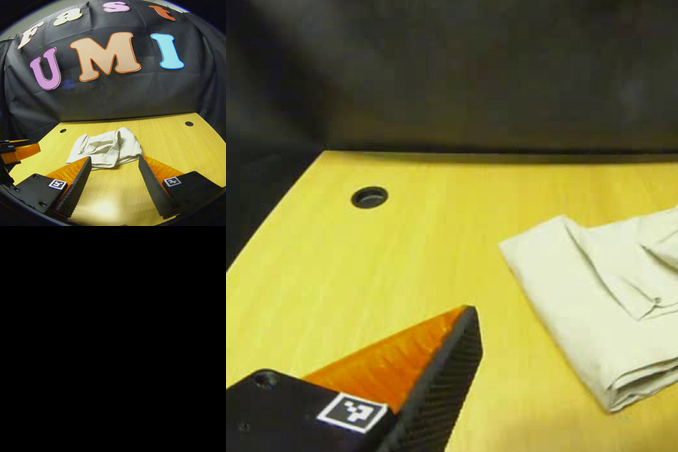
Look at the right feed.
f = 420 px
- The white trousers at [655, 280] is how far from the camera? I need it in centimeters.
- 33.7 centimetres
- From this vantage point, how far off is the yellow wooden table at [410, 273]? I need it in centimeters.
- 46.6 centimetres
- Would you say pixel [341, 371] lies more than 15 centimetres from where the camera is?
- no
- Please tell me the depth of pixel [480, 20] as seen from the camera. I need it in centimeters.
- 43.9 centimetres
- What distance is pixel [376, 403] from the camera at? I need it in centimeters.
- 9.3 centimetres
- how far is the white trousers at [655, 280] from pixel [537, 386] in real life
I need it in centimeters.
- 15.3 centimetres
